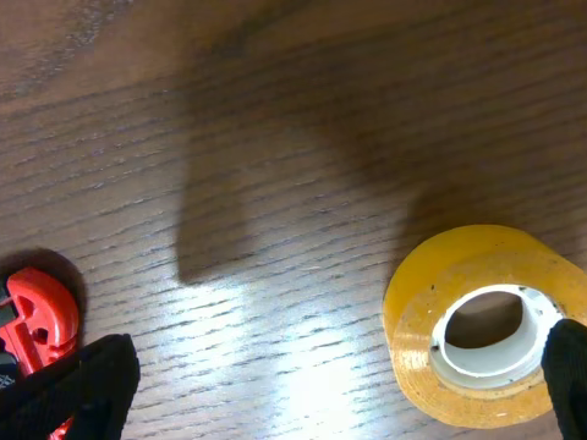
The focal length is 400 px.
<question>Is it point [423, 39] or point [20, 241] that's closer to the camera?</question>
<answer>Point [423, 39]</answer>
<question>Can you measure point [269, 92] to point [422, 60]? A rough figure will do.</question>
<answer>~4 cm</answer>
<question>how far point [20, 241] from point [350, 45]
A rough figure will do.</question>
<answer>~11 cm</answer>
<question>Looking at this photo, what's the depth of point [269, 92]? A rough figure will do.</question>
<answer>~10 cm</answer>
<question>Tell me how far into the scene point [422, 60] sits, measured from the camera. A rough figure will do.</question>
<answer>~10 cm</answer>
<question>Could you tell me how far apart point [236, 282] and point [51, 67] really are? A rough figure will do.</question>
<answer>~7 cm</answer>
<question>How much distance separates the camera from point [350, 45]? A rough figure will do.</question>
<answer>~10 cm</answer>
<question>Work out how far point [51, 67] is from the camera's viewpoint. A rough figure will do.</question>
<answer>~11 cm</answer>
